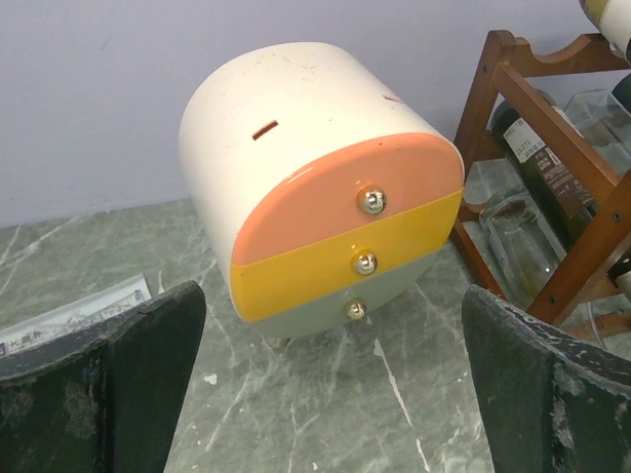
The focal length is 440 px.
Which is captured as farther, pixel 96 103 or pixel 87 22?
pixel 96 103

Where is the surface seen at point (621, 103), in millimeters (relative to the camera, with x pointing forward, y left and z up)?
(524, -384, 168)

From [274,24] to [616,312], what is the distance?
1.648 feet

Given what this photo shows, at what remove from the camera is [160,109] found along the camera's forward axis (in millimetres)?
531

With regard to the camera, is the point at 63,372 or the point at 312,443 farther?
the point at 312,443

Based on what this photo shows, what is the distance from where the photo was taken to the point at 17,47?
45.5cm

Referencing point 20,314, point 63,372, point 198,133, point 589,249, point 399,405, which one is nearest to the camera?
point 63,372

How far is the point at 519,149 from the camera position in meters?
0.449

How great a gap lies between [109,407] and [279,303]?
295 millimetres

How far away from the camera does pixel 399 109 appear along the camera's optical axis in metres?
0.357

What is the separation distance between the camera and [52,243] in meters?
0.570

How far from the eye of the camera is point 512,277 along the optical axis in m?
0.528

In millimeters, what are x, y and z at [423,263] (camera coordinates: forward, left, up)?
(460, -114, -28)

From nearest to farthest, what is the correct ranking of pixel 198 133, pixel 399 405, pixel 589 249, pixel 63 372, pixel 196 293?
pixel 63 372 < pixel 196 293 < pixel 589 249 < pixel 198 133 < pixel 399 405

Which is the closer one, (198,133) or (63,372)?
(63,372)

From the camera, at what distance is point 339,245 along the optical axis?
36.8 cm

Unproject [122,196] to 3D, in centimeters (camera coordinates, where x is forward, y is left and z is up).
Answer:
(60.3, 25.2, 5.3)

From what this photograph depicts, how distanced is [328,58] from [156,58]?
0.207m

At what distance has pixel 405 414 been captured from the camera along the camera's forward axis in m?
0.437

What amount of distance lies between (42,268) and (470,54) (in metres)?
0.596

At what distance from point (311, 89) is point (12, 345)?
0.401m

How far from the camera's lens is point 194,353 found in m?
0.146

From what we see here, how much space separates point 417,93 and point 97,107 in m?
0.393
